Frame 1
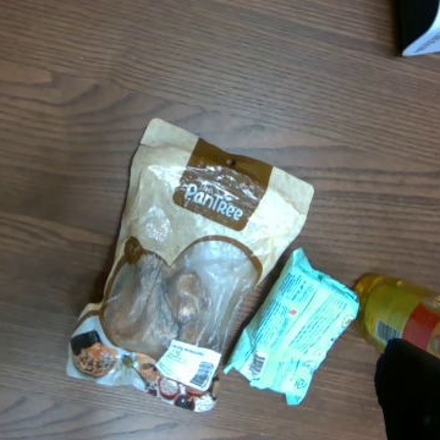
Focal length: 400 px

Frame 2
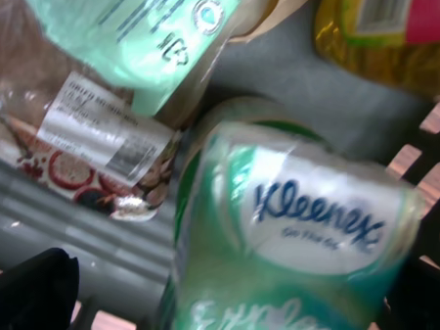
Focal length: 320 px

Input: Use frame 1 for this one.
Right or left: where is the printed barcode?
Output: Right
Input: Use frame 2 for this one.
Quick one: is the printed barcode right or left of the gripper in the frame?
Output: Left
